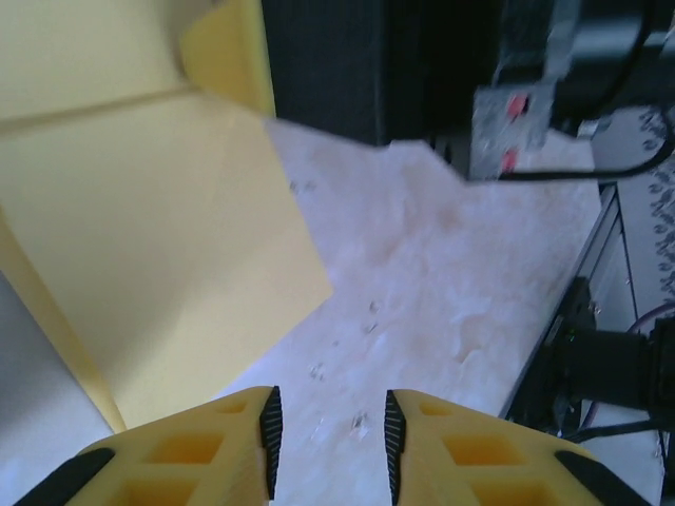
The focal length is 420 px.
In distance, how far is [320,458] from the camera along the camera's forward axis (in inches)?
7.03

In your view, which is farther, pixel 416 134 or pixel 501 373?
pixel 501 373

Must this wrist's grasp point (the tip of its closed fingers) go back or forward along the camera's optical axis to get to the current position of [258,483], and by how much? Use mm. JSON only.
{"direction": "back", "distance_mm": 17}

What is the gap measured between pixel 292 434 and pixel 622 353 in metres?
0.292

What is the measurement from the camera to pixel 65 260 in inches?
4.52

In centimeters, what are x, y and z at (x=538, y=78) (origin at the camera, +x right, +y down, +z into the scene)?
(4.8, -4.1, 9.4)

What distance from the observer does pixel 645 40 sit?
10.9 centimetres

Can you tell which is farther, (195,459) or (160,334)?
(160,334)

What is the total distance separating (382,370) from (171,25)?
17.2 cm

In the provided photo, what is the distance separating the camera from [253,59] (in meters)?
0.112

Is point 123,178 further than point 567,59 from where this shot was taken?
Yes

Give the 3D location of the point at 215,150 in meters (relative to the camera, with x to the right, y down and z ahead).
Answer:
(-0.041, -0.038, 0.148)

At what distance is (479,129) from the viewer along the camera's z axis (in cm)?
10.0

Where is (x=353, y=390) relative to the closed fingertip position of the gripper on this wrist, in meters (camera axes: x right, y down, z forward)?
(0.010, 0.028, 0.100)

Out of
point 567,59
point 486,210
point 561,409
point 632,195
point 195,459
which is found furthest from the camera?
point 632,195

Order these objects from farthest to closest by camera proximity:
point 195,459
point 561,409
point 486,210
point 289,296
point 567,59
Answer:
1. point 561,409
2. point 486,210
3. point 289,296
4. point 567,59
5. point 195,459

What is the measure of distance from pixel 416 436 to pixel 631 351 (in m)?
0.338

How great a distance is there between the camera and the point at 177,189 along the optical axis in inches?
5.42

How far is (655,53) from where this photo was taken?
112 mm

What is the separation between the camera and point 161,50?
0.443ft

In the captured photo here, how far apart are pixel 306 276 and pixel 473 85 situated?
0.335 feet

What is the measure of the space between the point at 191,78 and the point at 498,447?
0.444 feet

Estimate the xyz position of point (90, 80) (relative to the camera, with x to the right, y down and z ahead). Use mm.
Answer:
(-70, -51, 120)

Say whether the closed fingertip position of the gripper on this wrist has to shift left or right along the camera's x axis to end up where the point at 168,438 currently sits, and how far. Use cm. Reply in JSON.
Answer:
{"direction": "left", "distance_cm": 2.9}

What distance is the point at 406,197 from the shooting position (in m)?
0.227

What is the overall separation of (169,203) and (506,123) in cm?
10.3

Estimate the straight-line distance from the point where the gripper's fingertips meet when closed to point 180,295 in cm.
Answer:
7.0
